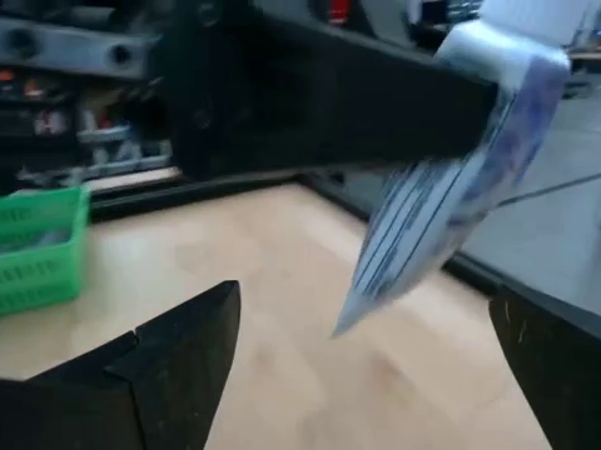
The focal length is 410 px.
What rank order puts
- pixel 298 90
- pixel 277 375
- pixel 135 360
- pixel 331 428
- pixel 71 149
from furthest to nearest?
pixel 277 375
pixel 331 428
pixel 71 149
pixel 298 90
pixel 135 360

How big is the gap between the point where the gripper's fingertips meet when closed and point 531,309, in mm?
40

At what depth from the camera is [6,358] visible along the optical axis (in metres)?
0.294

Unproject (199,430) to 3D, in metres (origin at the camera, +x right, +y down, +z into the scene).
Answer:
(-0.021, 0.042, 0.085)

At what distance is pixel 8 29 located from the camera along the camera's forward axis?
0.099 metres

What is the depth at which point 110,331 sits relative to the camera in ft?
1.029

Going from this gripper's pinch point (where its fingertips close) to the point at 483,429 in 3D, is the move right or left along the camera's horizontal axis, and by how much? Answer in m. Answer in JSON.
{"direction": "right", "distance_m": 0.085}

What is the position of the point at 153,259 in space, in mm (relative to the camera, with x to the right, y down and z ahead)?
(-145, 34, 414)

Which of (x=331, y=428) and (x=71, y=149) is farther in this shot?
(x=331, y=428)

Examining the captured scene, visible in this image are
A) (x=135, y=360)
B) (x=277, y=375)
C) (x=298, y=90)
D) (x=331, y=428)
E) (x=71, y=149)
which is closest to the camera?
(x=135, y=360)

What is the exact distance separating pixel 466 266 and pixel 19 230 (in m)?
0.445

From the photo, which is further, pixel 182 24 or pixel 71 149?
pixel 71 149

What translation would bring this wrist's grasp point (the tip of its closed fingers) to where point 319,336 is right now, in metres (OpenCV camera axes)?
(-0.003, 0.062, 0.188)

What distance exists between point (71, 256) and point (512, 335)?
34.7cm

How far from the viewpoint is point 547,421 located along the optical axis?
0.081 meters

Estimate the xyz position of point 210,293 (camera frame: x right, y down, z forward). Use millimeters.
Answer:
(-21, 16, 98)

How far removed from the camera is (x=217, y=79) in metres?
0.099

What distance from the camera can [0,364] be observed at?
28.8 centimetres

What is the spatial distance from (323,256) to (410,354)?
0.148 m

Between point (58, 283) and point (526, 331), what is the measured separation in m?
0.365

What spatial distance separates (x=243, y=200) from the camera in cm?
54.5

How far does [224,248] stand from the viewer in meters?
0.426

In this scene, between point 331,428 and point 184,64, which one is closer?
point 184,64

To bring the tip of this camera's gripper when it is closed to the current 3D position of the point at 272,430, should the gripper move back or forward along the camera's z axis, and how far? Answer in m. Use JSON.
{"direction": "forward", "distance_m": 0.120}

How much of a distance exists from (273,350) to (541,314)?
0.742ft

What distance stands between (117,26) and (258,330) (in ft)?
0.777

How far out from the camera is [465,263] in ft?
1.145
